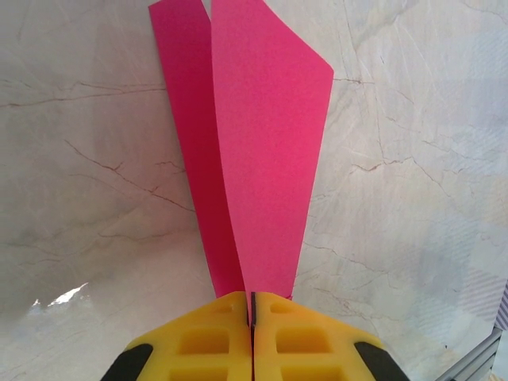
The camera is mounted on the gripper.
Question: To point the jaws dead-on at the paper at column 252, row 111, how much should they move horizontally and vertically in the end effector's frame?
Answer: 0.1 cm right, then 4.6 cm up.

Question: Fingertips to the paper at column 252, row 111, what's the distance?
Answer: Roughly 7.5 cm.

